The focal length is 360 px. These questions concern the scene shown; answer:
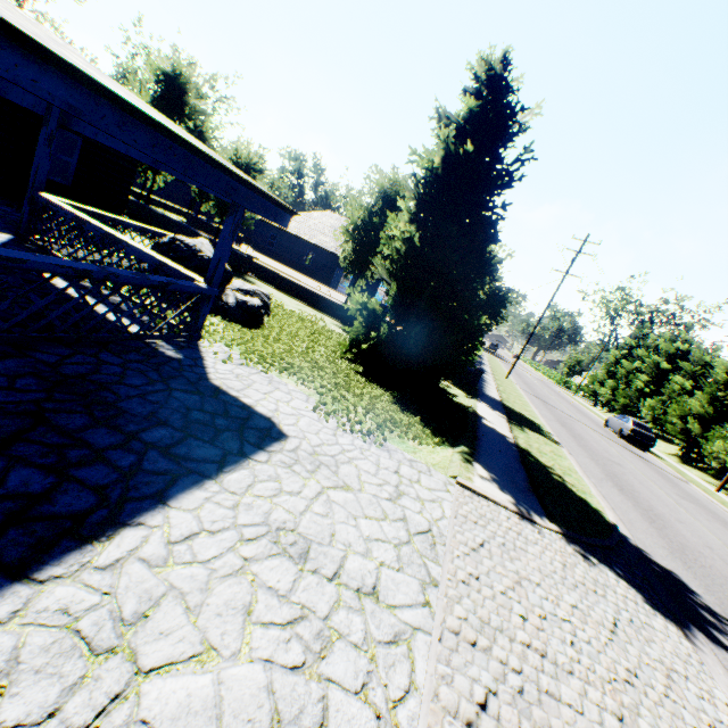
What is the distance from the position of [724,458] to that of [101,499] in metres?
32.3

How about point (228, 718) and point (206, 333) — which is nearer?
point (228, 718)

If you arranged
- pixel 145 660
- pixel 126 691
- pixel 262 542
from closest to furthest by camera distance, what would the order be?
1. pixel 126 691
2. pixel 145 660
3. pixel 262 542

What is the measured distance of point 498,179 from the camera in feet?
37.1

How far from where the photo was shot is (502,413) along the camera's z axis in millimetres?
13734

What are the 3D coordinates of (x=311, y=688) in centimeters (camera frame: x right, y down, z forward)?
(-33, 204, 229)

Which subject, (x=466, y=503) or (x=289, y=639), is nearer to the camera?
(x=289, y=639)

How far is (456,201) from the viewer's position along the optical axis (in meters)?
11.0

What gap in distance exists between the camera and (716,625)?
5.50 meters

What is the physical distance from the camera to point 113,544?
258 cm

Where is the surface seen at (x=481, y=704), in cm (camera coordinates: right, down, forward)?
(86, 250, 267)

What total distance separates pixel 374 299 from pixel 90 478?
28.3 feet

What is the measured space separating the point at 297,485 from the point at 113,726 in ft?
8.15

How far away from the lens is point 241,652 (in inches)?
90.7

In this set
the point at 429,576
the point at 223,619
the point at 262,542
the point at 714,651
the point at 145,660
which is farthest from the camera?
the point at 714,651

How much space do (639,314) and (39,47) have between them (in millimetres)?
73997

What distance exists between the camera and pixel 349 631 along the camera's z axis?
276 centimetres

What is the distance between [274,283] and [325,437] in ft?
49.2

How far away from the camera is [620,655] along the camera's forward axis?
3791 mm

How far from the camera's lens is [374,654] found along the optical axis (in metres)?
2.68

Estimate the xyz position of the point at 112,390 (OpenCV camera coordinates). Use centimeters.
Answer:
(-296, 31, 428)

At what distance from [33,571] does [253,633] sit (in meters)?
1.39

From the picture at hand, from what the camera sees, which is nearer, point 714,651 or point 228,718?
point 228,718
